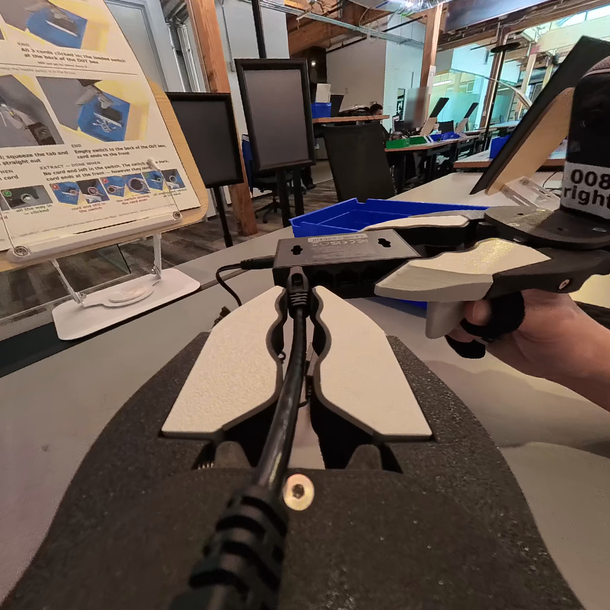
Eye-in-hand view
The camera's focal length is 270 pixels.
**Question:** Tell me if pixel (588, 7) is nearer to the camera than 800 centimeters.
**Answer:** yes

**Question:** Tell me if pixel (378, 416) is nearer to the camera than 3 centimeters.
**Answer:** no

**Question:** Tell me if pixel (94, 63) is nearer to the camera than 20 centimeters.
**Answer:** no

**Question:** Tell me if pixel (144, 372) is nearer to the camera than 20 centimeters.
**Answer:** no

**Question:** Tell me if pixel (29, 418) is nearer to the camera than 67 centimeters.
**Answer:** yes

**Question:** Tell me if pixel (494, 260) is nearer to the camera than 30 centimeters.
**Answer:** yes

